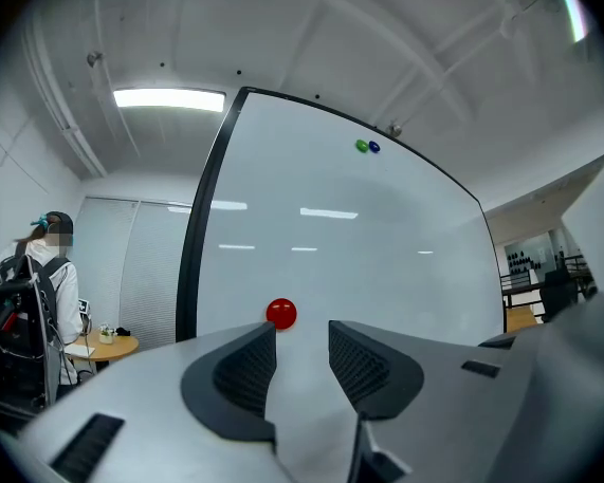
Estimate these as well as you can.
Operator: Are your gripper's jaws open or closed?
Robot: The jaws are open, with a gap between them.
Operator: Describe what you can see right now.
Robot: A gripper with black ridged fingers faces a large black-framed whiteboard with a few round coloured objects on it, while a person wearing a backpack stands to the left near a small round table.
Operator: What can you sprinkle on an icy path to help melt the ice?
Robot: Salt
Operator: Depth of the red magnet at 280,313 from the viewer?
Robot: Approx. 14.7 cm.
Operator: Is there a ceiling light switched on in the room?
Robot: Yes, a bright ceiling light is on.
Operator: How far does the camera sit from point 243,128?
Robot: Approx. 21.4 cm.
